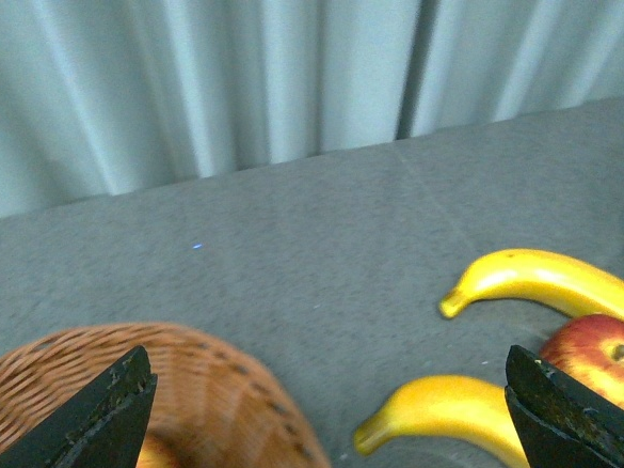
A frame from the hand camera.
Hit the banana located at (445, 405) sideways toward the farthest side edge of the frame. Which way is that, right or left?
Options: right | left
left
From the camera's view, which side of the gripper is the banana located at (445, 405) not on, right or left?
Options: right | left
left
